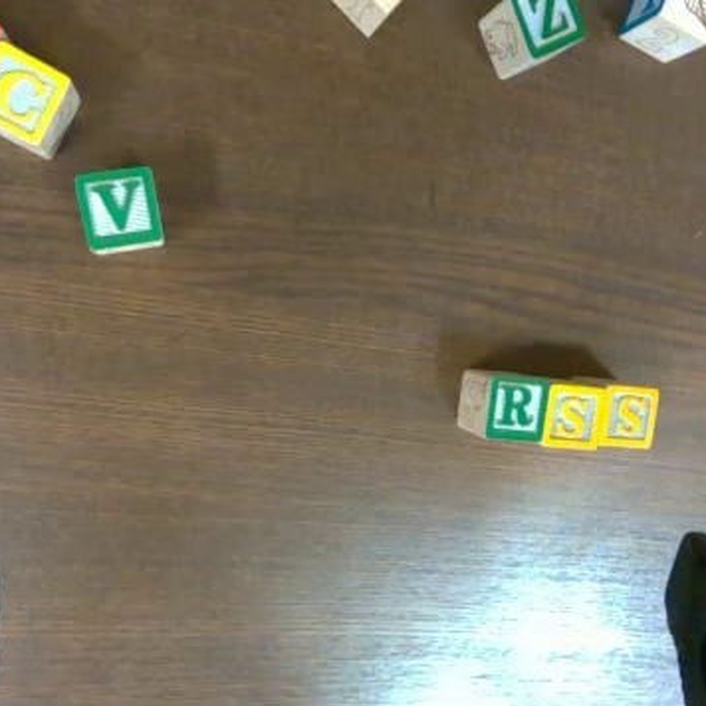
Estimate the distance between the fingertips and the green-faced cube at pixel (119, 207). 20.2 cm
